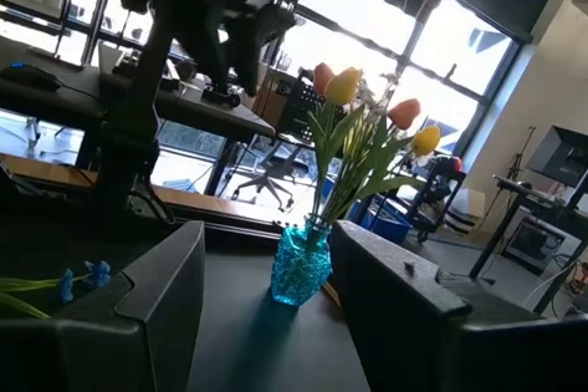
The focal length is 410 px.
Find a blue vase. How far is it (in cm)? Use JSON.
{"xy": [303, 268], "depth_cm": 54.7}
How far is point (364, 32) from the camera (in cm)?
394.6
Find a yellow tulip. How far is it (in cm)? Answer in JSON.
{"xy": [342, 87], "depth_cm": 47.8}
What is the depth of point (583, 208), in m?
2.653
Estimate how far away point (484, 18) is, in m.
4.299
